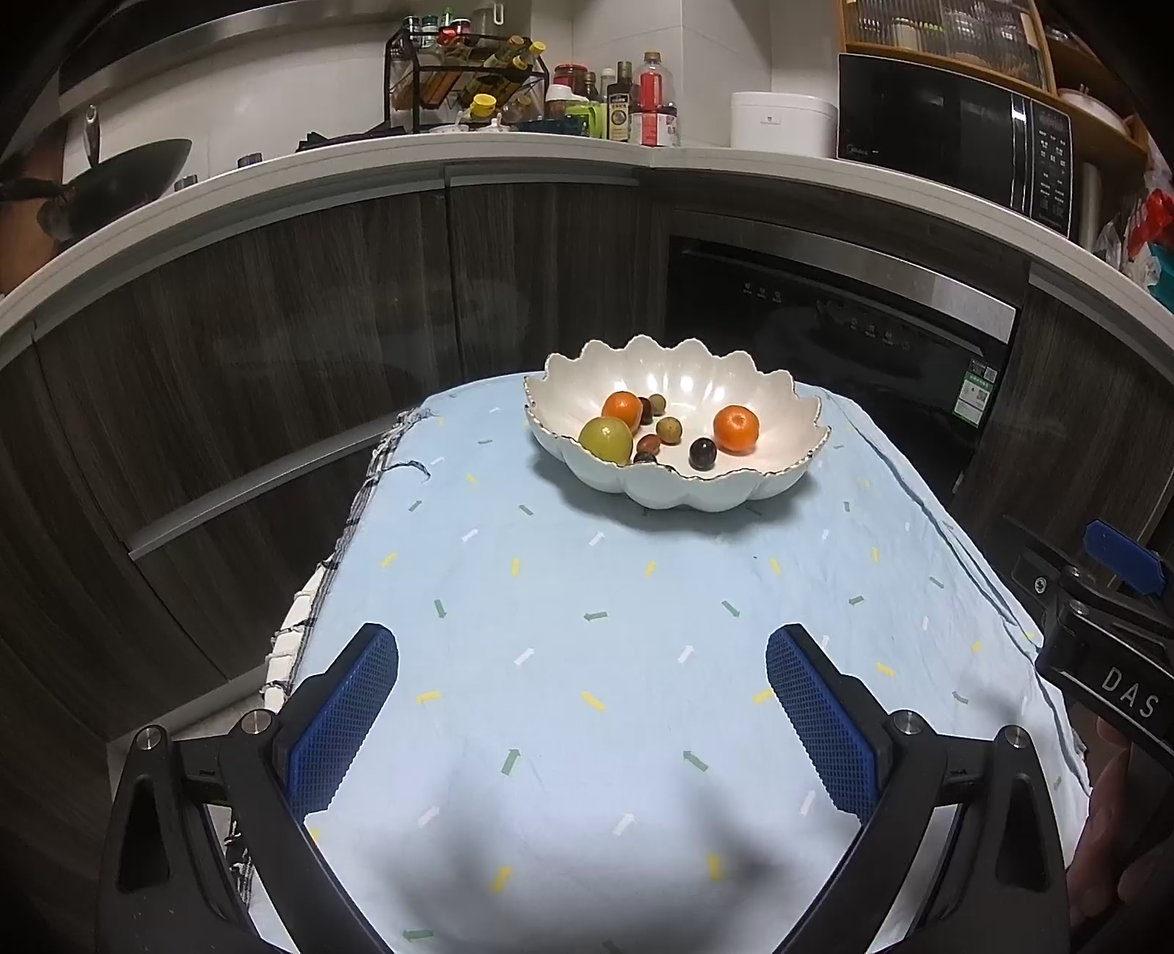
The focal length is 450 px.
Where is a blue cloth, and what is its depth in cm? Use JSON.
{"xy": [580, 766], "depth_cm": 20.1}
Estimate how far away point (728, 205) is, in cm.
58.0
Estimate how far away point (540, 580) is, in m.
0.31
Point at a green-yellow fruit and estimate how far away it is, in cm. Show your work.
Position in the image: (605, 435)
Endpoints: (581, 430), (632, 445)
Span in pixels = √((632 − 581)² + (445 − 430)²) = 53 px
Actual span ≈ 4.5 cm
Depth = focal length × actual span / span in pixels = 450 × 4.5 / 53 = 38.2 cm
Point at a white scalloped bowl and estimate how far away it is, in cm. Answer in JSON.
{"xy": [698, 382], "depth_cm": 49.7}
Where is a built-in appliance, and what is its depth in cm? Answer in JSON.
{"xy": [878, 329], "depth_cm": 49.2}
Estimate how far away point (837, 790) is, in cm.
6.4
